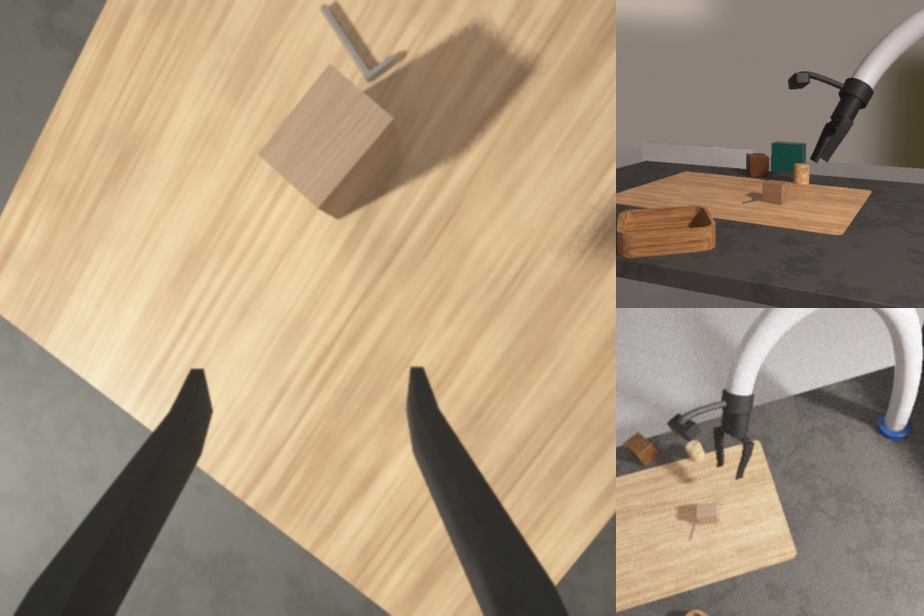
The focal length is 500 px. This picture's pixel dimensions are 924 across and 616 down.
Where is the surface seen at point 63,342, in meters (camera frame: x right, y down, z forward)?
(-0.137, 0.019, 0.289)

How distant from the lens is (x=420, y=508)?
0.241 metres

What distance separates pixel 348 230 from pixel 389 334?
55mm

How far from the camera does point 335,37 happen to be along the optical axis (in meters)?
0.239

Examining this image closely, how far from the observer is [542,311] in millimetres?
221

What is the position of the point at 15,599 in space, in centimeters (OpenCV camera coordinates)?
(-17.4, 17.4, 30.8)

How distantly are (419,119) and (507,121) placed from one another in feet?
0.131

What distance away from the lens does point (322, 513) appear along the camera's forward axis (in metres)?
0.254

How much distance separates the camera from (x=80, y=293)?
0.284 meters

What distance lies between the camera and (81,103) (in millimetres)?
277

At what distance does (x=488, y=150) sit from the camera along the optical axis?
0.733 feet

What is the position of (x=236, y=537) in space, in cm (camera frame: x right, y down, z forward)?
(-3.8, 12.2, 26.8)

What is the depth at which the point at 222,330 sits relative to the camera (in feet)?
0.863

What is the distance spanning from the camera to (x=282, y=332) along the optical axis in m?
0.254

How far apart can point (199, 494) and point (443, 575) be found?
13.2 cm

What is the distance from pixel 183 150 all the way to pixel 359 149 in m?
0.109

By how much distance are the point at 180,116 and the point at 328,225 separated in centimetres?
9.8
